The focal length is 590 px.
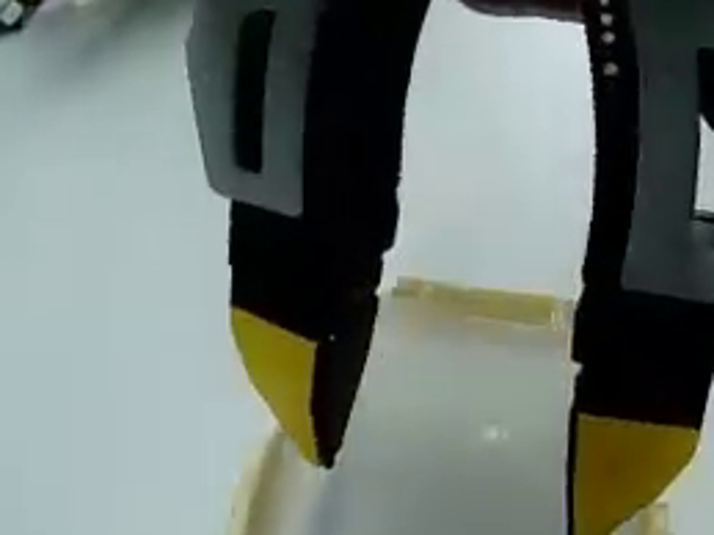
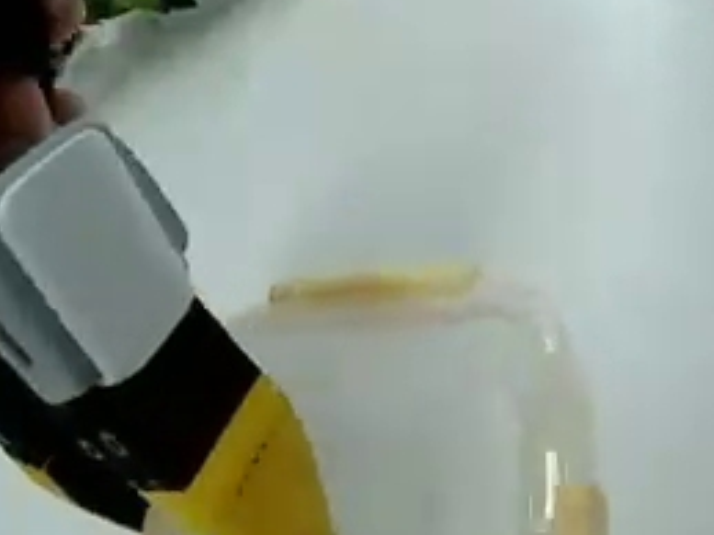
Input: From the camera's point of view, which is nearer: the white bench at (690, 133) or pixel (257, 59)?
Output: the white bench at (690, 133)
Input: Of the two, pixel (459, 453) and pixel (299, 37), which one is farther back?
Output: pixel (299, 37)
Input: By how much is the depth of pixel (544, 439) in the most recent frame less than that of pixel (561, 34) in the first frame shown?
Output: 209 mm
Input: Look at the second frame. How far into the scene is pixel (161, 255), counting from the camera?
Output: about 78 mm
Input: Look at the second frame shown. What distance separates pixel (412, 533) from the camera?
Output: about 188 mm
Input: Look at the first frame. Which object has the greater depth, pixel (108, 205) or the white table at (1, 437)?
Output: pixel (108, 205)
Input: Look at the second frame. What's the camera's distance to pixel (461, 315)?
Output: about 233 mm
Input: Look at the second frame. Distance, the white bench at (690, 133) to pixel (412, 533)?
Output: about 219 mm
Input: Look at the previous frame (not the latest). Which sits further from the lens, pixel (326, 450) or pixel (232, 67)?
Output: pixel (326, 450)
